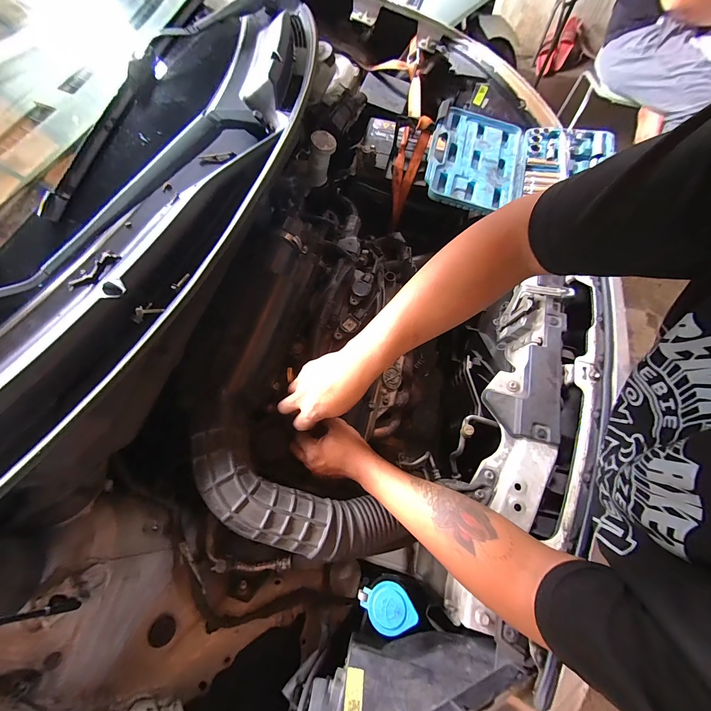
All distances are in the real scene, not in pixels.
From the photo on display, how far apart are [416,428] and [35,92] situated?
5.206ft

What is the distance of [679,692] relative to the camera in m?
0.174

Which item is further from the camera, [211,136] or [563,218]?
[211,136]

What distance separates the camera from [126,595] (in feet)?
1.327

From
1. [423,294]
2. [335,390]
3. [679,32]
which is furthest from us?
[679,32]

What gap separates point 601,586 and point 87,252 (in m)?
0.616

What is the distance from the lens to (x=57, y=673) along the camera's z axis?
33.9cm

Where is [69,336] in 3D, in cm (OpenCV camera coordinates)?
(-30.4, -2.0, 32.1)

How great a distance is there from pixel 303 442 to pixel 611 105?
2186 mm

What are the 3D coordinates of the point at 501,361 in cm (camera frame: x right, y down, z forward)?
(31.6, 1.4, 65.4)

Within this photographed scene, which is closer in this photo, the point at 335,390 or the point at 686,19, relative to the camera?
the point at 335,390

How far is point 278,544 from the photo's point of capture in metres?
0.375

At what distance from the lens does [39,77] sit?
2.632 feet

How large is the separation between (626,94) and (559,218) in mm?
1887

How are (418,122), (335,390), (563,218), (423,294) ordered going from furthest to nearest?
(418,122)
(335,390)
(423,294)
(563,218)

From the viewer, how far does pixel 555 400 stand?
489mm

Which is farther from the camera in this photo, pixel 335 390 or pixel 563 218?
pixel 335 390

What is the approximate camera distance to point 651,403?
28.7 cm

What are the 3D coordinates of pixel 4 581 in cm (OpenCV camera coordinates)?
(-39.8, 25.6, 34.3)

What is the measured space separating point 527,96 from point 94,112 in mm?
1170

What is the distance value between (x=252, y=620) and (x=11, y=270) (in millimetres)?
564

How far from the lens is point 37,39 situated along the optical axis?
0.764 meters

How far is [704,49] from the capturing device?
123.6 centimetres
